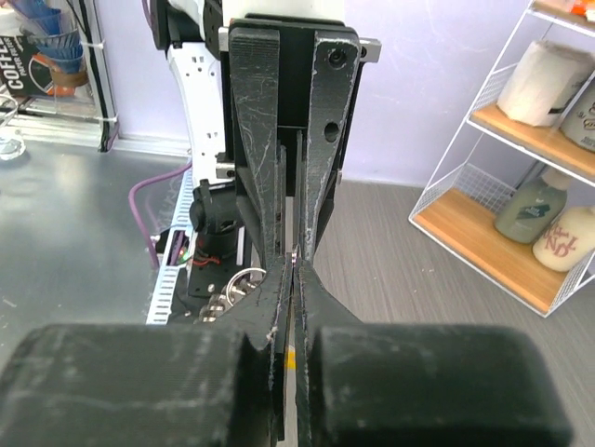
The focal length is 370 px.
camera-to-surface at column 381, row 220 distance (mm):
746
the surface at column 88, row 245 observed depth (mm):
572
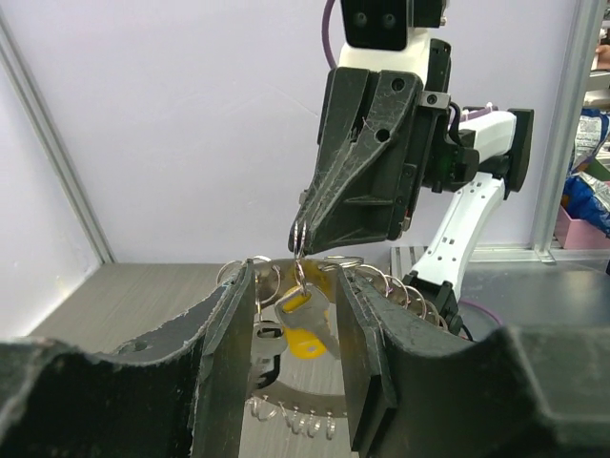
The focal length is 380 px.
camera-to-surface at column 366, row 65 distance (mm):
225
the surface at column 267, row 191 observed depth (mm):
793
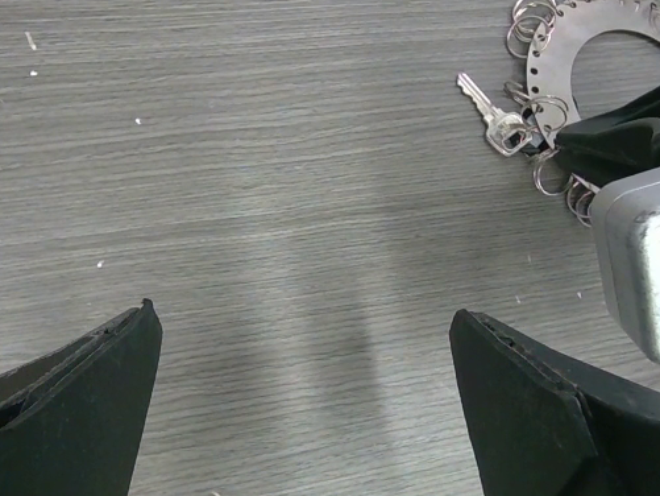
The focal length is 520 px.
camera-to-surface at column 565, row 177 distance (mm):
280
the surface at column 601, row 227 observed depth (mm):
125
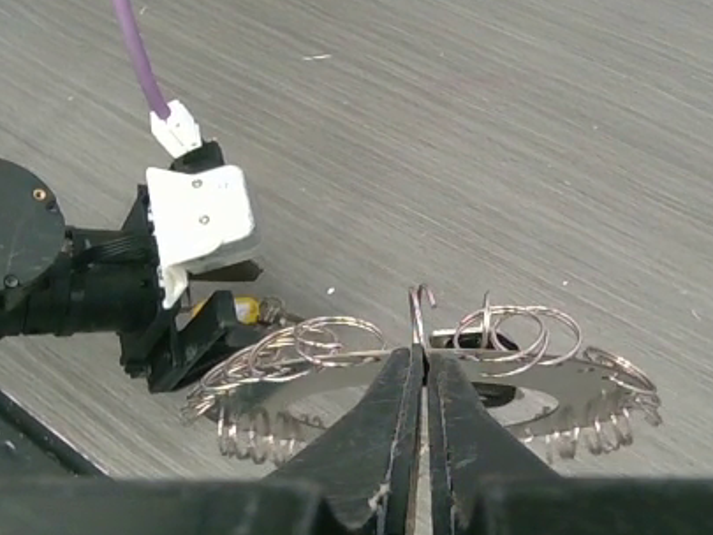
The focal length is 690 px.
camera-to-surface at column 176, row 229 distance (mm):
333
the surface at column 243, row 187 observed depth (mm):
338
